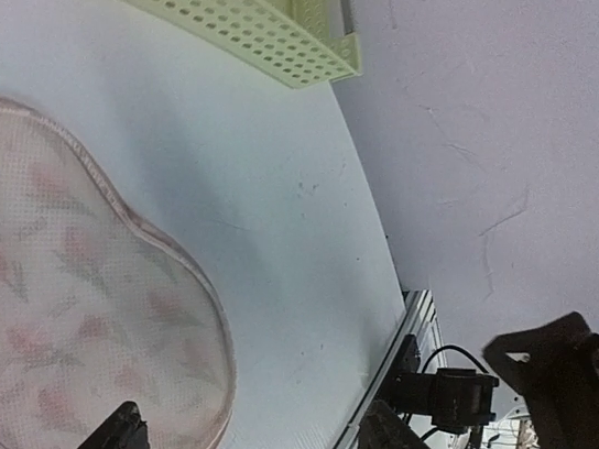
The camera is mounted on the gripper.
(1) Is the target, the laundry bag at (61, 309), left or right of where the fingers are?
Solution: left
(2) What is the lateral distance, with direction, from the gripper tips to the perforated pale-green basket at (265, 18)?
Solution: 0.8 centimeters to the right
(3) How far forward must the end effector still travel before its fingertips come level with the perforated pale-green basket at (265, 18)?
Solution: about 27.4 centimeters
